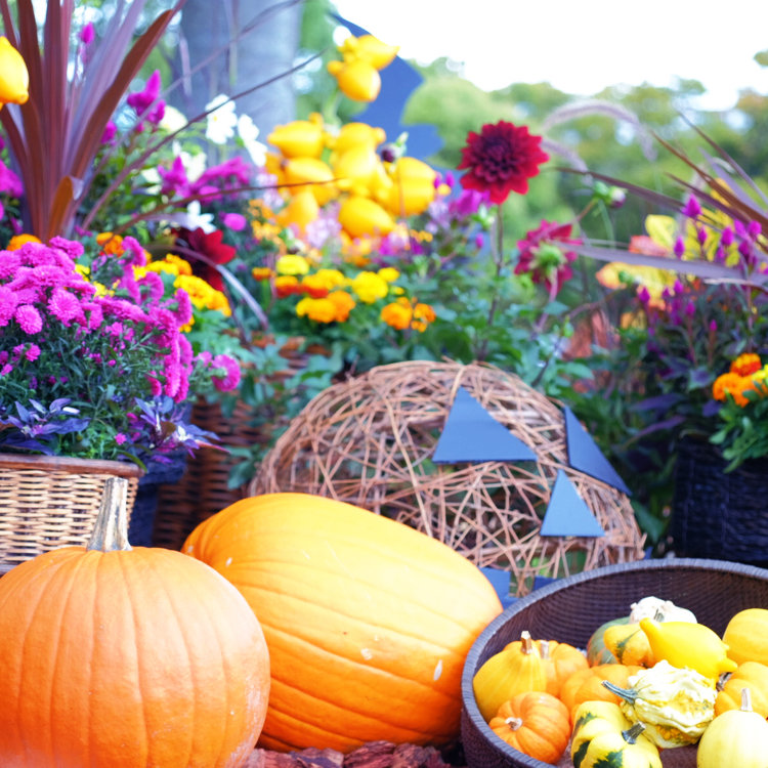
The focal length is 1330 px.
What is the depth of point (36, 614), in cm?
125.3
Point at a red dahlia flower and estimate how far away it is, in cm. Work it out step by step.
Pixel: (501, 160)
Opposite edges: (461, 179), (541, 140)
Size in the image = sqrt((541 - 461)^2 + (179 - 140)^2) = 89 px
Physical size ≈ 12.0 cm
Distance = focal length * physical size / size in the image = 1330 * 12.0 / 89 = 179.3 cm
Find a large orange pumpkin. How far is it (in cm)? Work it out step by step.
Pixel: (349, 620)
Opposite edges: (232, 506), (457, 721)
Size in the image = sqrt((457 - 232)^2 + (721 - 506)^2) = 311 px
Physical size ≈ 34.2 cm
Distance = focal length * physical size / size in the image = 1330 * 34.2 / 311 = 146.3 cm
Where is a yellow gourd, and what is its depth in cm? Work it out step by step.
Pixel: (669, 704)
Opposite edges: (603, 684), (714, 716)
Size in the image = sqrt((714 - 603)^2 + (716 - 684)^2) = 116 px
Physical size ≈ 10.6 cm
Distance = focal length * physical size / size in the image = 1330 * 10.6 / 116 = 121.5 cm
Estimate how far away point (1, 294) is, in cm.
137.8
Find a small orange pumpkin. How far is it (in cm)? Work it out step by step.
Pixel: (509, 675)
Opposite edges: (477, 705), (538, 648)
Size in the image = sqrt((538 - 477)^2 + (705 - 648)^2) = 83 px
Physical size ≈ 8.5 cm
Distance = focal length * physical size / size in the image = 1330 * 8.5 / 83 = 136.2 cm
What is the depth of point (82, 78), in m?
1.692
